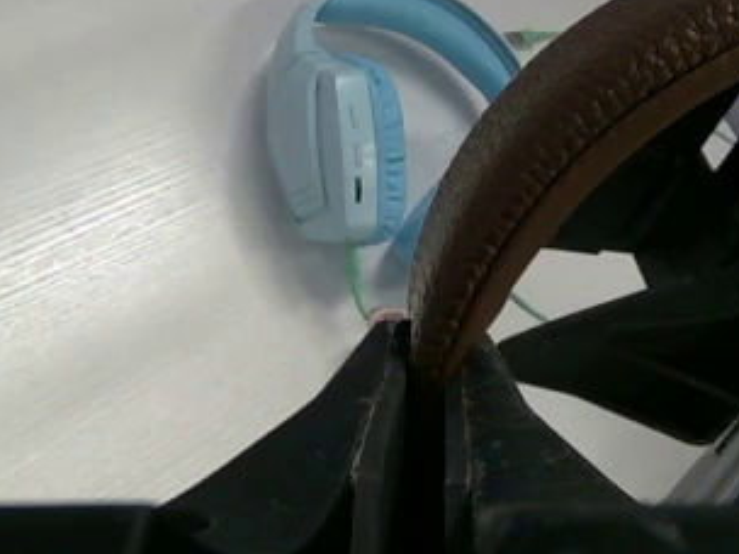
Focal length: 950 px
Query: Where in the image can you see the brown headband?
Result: [706, 32]
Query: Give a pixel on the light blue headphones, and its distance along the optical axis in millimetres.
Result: [341, 117], 517 mm
